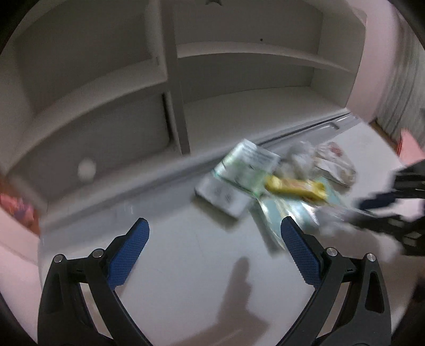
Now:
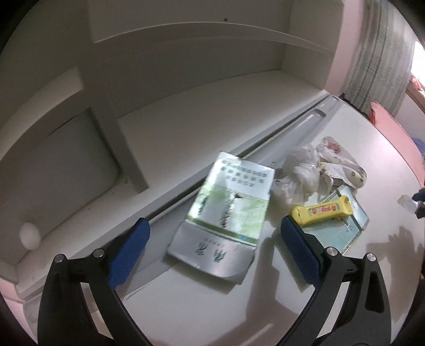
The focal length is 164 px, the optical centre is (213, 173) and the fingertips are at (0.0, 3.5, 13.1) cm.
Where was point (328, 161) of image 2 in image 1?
[324, 158]
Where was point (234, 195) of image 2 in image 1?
[247, 166]
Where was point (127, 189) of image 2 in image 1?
[173, 153]
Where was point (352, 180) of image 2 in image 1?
[343, 176]
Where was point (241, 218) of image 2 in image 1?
[249, 179]
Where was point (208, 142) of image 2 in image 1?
[239, 132]
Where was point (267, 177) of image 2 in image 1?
[273, 159]
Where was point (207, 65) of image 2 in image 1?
[246, 77]
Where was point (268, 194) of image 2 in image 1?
[271, 170]
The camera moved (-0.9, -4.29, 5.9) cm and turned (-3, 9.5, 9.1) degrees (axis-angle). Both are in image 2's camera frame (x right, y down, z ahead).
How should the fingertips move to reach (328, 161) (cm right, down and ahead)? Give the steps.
Match in image 1: (324, 158)
Lens distortion: too large to triangulate
Depth by eye ≈ 17.7 cm
Right of the camera ≈ 15.2 cm
Down from the camera ≈ -1.6 cm
Offset = (right, down, depth) − fingertips = (15.2, -1.6, 17.7) − (0.0, 3.5, 13.1) = (15.2, -5.1, 4.6) cm
Between the fingers? no
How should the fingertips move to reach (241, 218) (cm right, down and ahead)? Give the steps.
Match in image 1: (249, 179)
Lens distortion: small
With the camera's turn undone = (249, 179) rotated by (3, -9.5, -9.1) degrees = (221, 167)
Parallax in y = 167 − 218 = -51 px
Pixels from centre = 167 − 173 = -6 px
Depth = (focal length × move down − pixels from centre × move ahead) ÷ parallax = (164 × (-4.29) − (-6) × 5.9) ÷ (-51) = (-703.56 − (-35.4)) ÷ (-51) = -668.16 ÷ (-51) = 13.1 cm
Right of the camera = (x − centre x) × depth ÷ focal length = (241 − 213) × 13.1 ÷ 164 = 2.2 cm
Down from the camera = (y − centre y) × depth ÷ focal length = (218 − 173) × 13.1 ÷ 164 = 3.6 cm
Offset = (right, down, depth) − fingertips = (2.2, 3.6, 13.1) − (0.0, 3.5, 13.1) = (2.2, 0.1, 0.0) cm
Between the fingers? maybe
